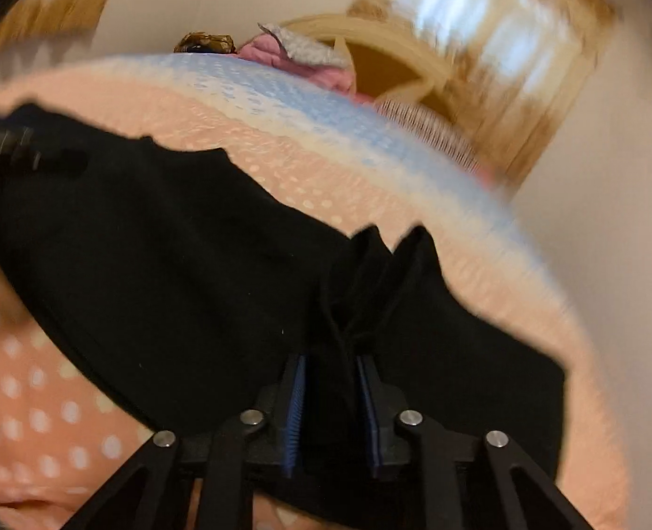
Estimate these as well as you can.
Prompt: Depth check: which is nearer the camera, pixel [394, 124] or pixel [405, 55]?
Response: Pixel [394, 124]

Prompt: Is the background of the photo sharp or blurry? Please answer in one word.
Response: Blurry

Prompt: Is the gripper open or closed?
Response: The gripper is partly open, with a gap visible between its two fingers.

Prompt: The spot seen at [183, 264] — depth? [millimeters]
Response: 157 millimeters

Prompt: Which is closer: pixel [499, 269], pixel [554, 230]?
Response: Pixel [499, 269]

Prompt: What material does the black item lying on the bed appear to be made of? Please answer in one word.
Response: Fabric

